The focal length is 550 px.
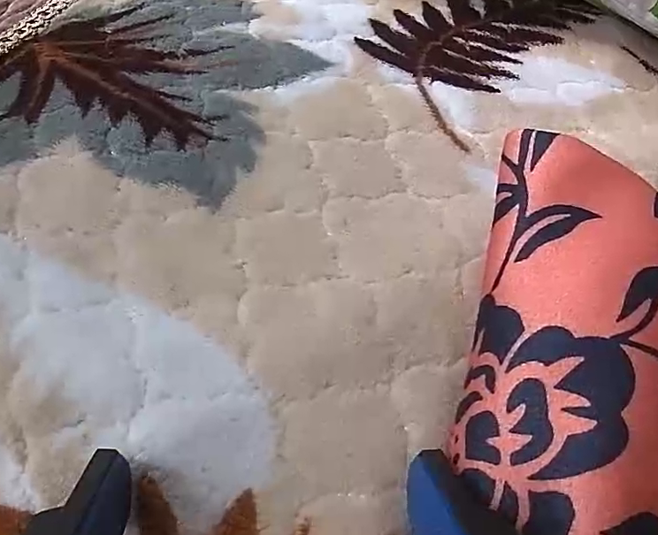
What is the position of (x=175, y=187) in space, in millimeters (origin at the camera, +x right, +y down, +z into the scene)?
(-46, -25, 159)

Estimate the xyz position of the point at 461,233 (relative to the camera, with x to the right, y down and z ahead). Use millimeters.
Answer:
(41, -11, 165)

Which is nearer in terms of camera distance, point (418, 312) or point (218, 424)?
point (218, 424)

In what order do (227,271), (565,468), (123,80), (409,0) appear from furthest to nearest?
(409,0) > (123,80) > (227,271) > (565,468)

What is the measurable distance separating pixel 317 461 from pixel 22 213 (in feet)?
0.369

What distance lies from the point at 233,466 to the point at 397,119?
0.131 metres

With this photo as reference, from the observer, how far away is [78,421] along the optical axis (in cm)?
11.7

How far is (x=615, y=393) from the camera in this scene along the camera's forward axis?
4.13 inches

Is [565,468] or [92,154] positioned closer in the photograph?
[565,468]

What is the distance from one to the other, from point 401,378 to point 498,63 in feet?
0.513

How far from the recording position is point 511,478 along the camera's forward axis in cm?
10.2

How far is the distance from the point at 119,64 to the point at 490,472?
18.4 centimetres

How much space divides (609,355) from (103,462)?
11.3 cm

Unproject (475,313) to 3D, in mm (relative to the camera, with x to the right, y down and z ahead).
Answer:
(42, 13, 152)

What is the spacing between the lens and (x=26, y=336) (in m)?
0.126

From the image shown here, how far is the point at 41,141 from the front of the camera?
0.161 m

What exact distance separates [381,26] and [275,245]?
127 mm

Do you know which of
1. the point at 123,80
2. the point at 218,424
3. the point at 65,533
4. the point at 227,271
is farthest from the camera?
the point at 123,80

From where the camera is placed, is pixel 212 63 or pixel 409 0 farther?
pixel 409 0

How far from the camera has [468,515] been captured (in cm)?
9.2

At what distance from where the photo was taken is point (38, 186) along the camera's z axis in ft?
0.497

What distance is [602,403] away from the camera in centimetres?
10.4

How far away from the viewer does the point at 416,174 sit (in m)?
0.176
